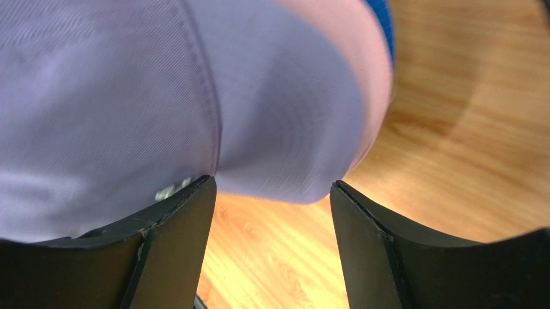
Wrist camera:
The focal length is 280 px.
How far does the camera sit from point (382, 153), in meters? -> around 0.218 m
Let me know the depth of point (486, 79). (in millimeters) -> around 170 mm
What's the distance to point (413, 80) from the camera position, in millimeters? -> around 198 mm
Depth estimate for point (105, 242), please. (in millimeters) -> around 62 mm
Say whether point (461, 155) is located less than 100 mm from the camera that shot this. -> no
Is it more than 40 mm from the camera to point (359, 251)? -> yes
